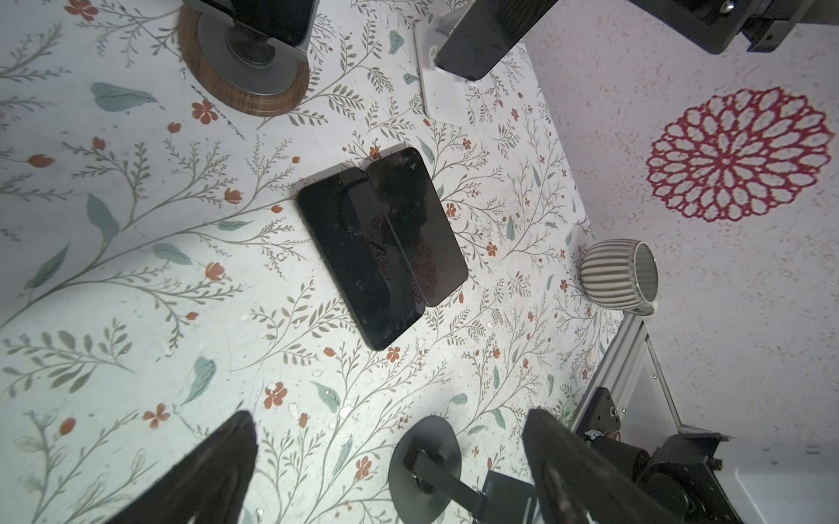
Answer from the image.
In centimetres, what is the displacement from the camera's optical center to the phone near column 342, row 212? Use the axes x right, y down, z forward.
(-4.5, -3.9, 25.5)
